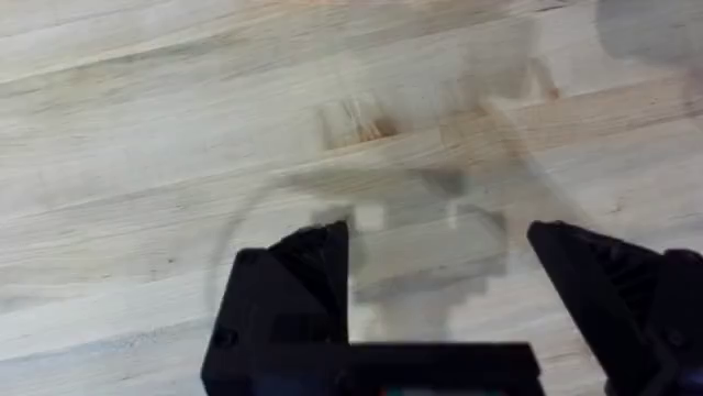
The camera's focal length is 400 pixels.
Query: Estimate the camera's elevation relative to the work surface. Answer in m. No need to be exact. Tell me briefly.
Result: The camera is 0.40 m above the work surface.
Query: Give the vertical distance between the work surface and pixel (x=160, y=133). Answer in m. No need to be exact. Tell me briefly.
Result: Pixel (x=160, y=133) is 0.00 m above the work surface.
